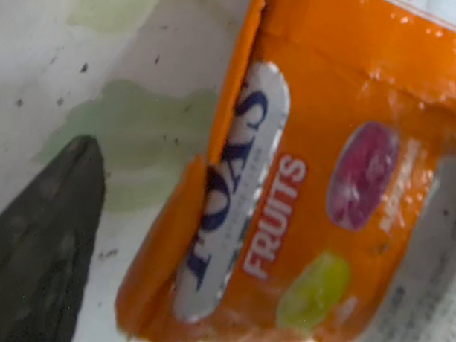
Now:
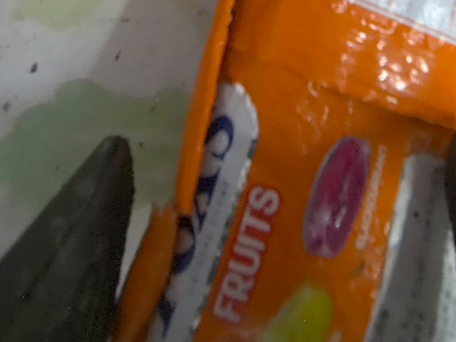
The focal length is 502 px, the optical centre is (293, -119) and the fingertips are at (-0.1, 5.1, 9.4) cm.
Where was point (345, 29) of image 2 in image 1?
[369, 19]
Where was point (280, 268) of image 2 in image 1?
[304, 232]
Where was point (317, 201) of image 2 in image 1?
[341, 175]
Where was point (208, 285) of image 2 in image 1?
[240, 242]
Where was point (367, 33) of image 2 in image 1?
[388, 23]
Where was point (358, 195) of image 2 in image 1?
[382, 179]
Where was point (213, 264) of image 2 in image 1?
[245, 222]
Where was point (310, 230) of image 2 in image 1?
[333, 201]
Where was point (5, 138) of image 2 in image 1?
[58, 130]
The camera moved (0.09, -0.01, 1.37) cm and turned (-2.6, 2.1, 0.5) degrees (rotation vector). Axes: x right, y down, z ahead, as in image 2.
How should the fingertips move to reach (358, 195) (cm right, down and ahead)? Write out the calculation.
Match in image 1: (382, 179)
Lens distortion: small
Without the rotation = (382, 179) rotated by (2.6, -2.1, -0.5) degrees = (364, 147)
Disparity in y = 147 − 195 = -48 px
Pixels from centre = 147 − (-119) = 266 px
Depth = (focal length × move down − pixels from centre × move ahead) ÷ disparity = (502 × (-0.01) − 266 × 1.37) ÷ (-48) = (-5.02 − 364.42) ÷ (-48) = -369.44 ÷ (-48) = 7.7 cm
Right of the camera ≈ 1.0 cm
Down from the camera ≈ 4.5 cm
Offset = (right, down, depth) − fingertips = (1.0, 4.5, 7.7) − (-0.1, 5.1, 9.4) = (1.1, -0.6, -1.7) cm
Between the fingers? maybe
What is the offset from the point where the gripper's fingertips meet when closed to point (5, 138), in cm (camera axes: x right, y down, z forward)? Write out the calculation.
Match in image 1: (58, 130)
Lens distortion: small
Without the rotation = (58, 130) rotated by (2.6, -2.1, -0.5) degrees = (43, 108)
Disparity in x = 43 − 5 = 38 px
Pixels from centre = 43 − 293 = -250 px
Depth = (focal length × move right − pixels from centre × move ahead) ÷ disparity = (502 × 0.09 − (-250) × 1.37) ÷ 38 = (45.18 − (-342.5)) ÷ 38 = 387.68 ÷ 38 = 10.2 cm
Right of the camera ≈ -5.8 cm
Down from the camera ≈ 4.9 cm
Offset = (right, down, depth) − fingertips = (-5.8, 4.9, 10.2) − (-0.1, 5.1, 9.4) = (-5.7, -0.2, 0.8) cm
Between the fingers? no
